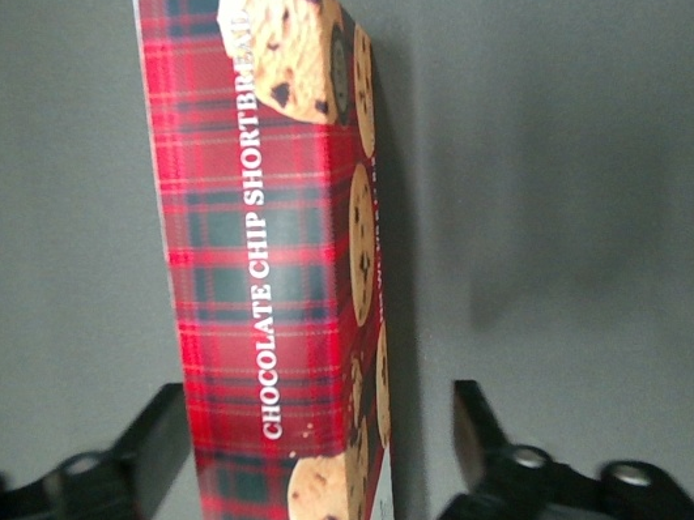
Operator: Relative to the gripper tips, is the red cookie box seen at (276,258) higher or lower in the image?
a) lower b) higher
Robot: b
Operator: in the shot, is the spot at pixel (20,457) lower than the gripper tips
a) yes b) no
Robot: a
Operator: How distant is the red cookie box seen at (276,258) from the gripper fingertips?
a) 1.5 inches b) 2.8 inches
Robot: b
